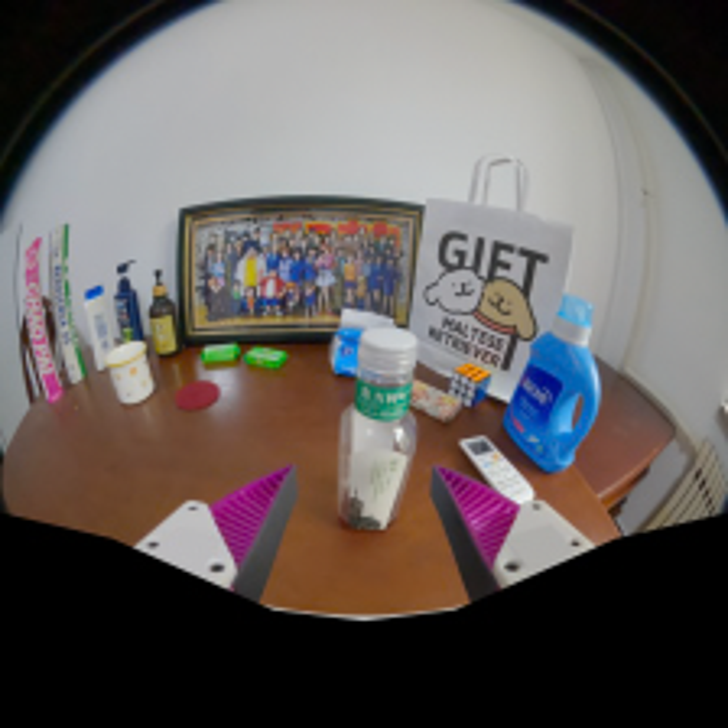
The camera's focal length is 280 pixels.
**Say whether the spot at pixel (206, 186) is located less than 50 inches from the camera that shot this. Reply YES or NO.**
YES.

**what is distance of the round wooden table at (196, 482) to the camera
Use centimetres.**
About 28 centimetres.

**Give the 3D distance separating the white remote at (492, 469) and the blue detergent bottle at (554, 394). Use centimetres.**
About 13 centimetres.

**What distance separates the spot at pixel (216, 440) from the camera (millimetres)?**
About 351 millimetres.

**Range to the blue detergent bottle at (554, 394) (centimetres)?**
About 31 centimetres.

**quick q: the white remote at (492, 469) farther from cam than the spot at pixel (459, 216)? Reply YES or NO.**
NO.

